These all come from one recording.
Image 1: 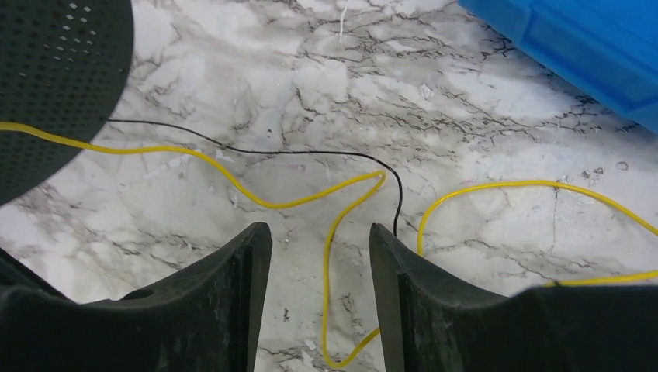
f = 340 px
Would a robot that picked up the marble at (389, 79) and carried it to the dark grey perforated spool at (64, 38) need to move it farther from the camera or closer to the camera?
closer

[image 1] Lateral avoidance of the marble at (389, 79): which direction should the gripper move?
left

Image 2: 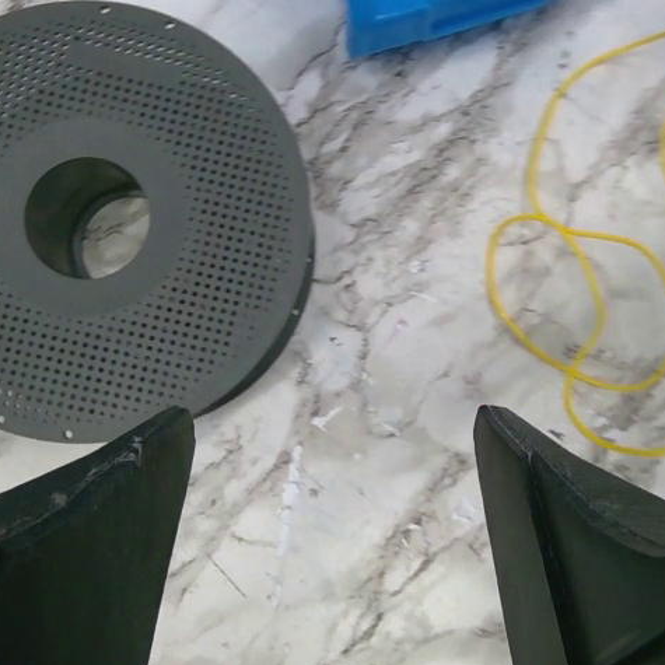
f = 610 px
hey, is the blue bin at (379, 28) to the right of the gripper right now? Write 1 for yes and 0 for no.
1

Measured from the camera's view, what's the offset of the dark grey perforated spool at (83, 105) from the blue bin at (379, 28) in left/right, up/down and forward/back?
left: 133 millimetres / down: 50 millimetres / back: 30 millimetres

